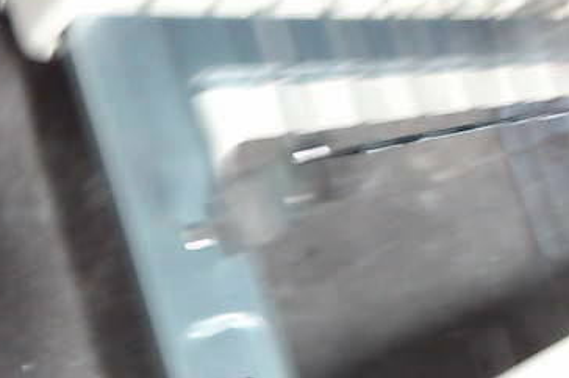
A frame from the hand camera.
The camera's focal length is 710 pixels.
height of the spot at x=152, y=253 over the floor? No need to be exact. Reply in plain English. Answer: Its height is 0.04 m.
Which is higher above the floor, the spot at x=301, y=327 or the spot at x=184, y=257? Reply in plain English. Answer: It's the spot at x=184, y=257.
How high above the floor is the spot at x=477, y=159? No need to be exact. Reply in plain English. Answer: Its height is 0.00 m.
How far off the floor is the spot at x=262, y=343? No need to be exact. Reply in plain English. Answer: It's 0.04 m up.
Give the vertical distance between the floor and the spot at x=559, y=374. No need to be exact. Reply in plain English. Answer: It's 0.04 m up.
